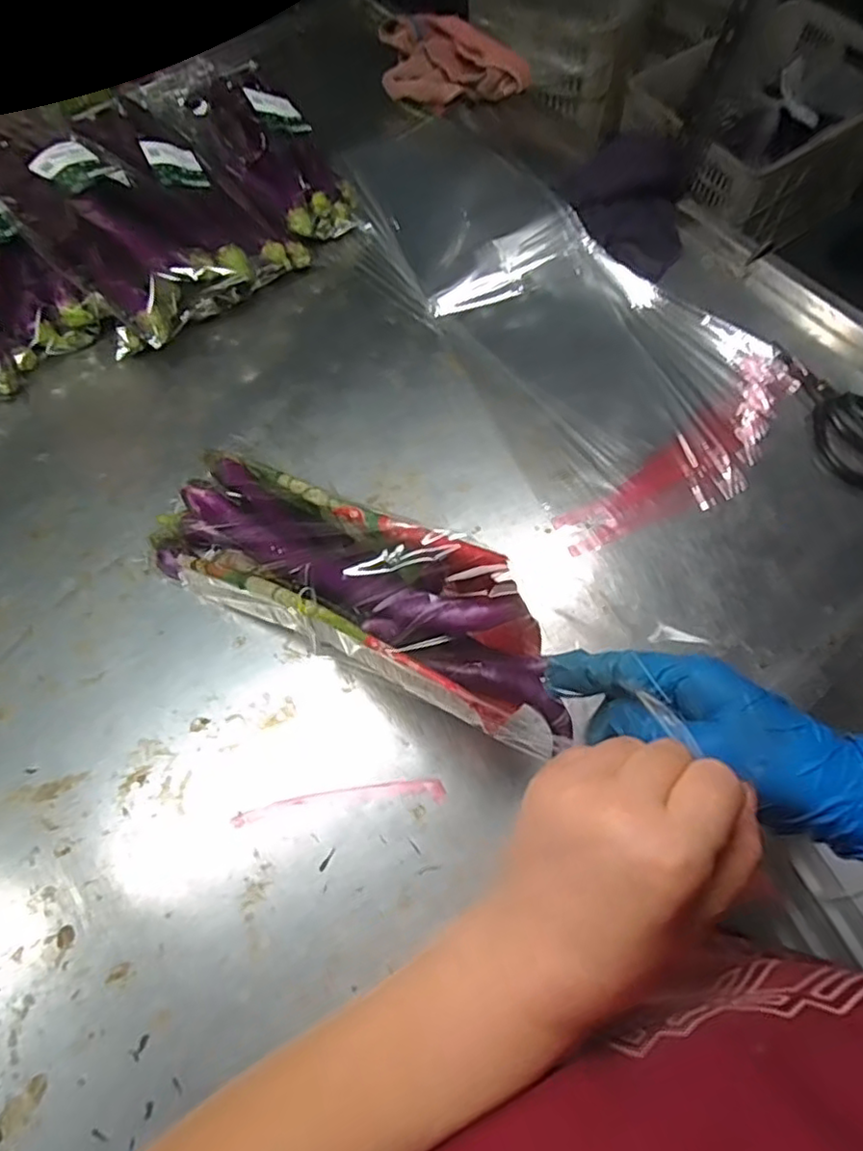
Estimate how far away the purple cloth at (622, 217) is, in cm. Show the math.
Edge pixels: (652, 132), (652, 283)
Real size ≈ 16.7 cm
Size in the image = 283 - 132 = 151 px
Focal length ≈ 640 px
Depth = focal length × real size / size in the image = 640 × 16.7 / 151 = 70.8 cm
